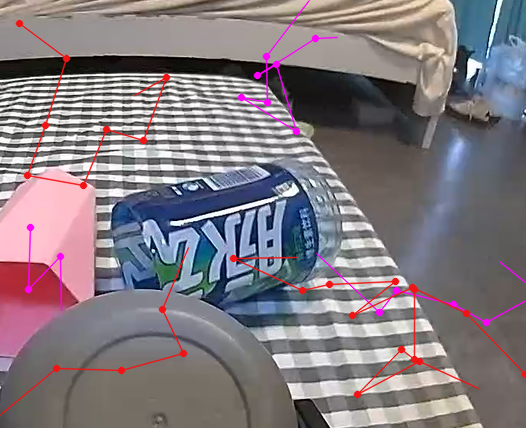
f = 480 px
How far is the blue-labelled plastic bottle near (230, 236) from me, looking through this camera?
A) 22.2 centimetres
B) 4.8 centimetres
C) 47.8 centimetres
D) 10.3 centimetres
A)
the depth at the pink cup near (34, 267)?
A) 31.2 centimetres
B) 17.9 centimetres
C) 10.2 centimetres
B)
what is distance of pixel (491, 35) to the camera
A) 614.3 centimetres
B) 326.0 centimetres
B)
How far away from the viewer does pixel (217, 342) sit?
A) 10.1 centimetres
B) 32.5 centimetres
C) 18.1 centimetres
A)
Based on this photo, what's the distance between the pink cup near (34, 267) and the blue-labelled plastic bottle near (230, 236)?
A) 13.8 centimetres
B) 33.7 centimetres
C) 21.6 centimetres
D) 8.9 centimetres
D)
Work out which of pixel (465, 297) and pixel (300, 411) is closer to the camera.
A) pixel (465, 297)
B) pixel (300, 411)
B)
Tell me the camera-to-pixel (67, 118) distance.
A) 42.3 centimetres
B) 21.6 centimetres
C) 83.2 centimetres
A)
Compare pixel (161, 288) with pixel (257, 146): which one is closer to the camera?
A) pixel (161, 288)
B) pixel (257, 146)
A)
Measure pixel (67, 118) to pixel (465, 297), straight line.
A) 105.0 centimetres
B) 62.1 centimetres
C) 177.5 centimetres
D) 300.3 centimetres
A)
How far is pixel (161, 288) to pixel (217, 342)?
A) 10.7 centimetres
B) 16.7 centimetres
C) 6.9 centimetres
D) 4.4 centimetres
A)
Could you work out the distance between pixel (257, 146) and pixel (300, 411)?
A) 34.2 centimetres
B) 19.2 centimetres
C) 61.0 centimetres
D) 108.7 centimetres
A)
